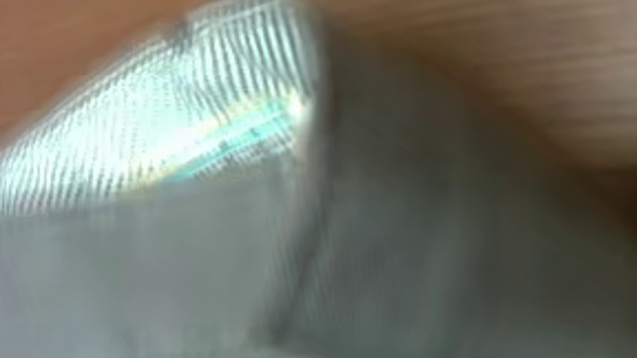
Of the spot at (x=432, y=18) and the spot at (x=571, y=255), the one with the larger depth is the spot at (x=432, y=18).
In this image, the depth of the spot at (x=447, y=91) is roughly 12.5 centimetres.
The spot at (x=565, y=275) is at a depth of 9.8 centimetres.
